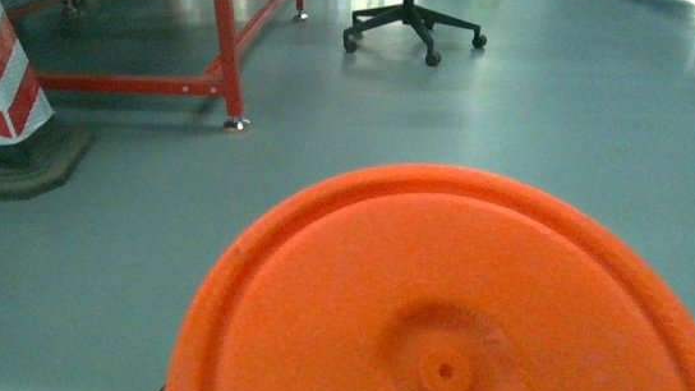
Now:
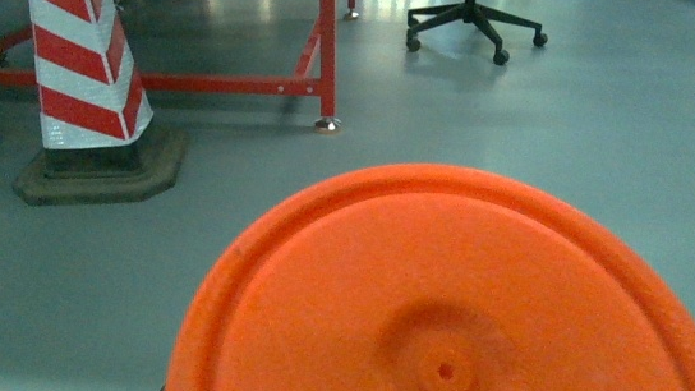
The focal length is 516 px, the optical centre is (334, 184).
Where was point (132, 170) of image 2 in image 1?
[21, 169]
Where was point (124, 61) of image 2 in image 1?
[13, 61]
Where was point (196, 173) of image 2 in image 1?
[90, 171]
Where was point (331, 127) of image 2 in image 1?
[239, 126]
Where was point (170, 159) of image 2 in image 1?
[65, 157]
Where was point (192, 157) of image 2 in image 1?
[92, 156]
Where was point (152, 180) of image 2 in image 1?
[40, 178]
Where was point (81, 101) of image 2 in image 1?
out of view
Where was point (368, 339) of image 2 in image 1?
moved
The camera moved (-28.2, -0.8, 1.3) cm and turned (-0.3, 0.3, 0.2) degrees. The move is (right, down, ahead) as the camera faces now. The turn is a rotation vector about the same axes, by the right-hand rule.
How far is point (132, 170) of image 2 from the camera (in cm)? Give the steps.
Match in image 1: (21, 169)
Lens distortion: small
With the camera's turn undone = (21, 169) rotated by (0.3, -0.3, -0.2) degrees = (17, 167)
Disparity in x = 17 - 132 = -115 px
Pixels from centre = 17 - 334 = -317 px
Depth = (focal length · move right - pixels from centre · move ahead) / disparity = (516 · (-28.2) - (-317) · 1.3) / (-115) = (-14551.2 - (-412.1)) / (-115) = -14139.1 / (-115) = 122.9 cm
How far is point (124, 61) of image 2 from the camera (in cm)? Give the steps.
Match in image 1: (13, 61)
Lens distortion: small
With the camera's turn undone = (13, 61) rotated by (0.3, -0.3, -0.2) degrees = (8, 59)
Disparity in x = 8 - 124 = -116 px
Pixels from centre = 8 - 334 = -326 px
Depth = (focal length · move right - pixels from centre · move ahead) / disparity = (516 · (-28.2) - (-326) · 1.3) / (-116) = (-14551.2 - (-423.8)) / (-116) = -14127.4 / (-116) = 121.8 cm
